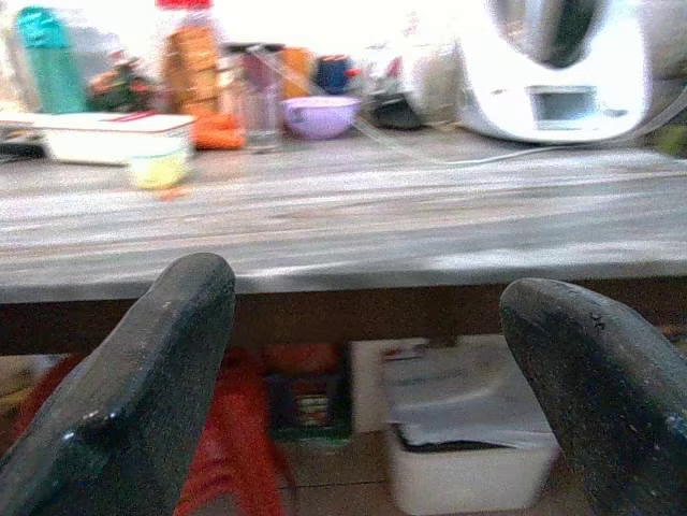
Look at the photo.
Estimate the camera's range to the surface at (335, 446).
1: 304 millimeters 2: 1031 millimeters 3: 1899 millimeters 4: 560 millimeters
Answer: 2
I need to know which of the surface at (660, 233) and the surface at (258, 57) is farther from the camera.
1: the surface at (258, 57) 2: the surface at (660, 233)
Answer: 1
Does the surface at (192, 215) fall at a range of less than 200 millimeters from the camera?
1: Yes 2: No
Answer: 2
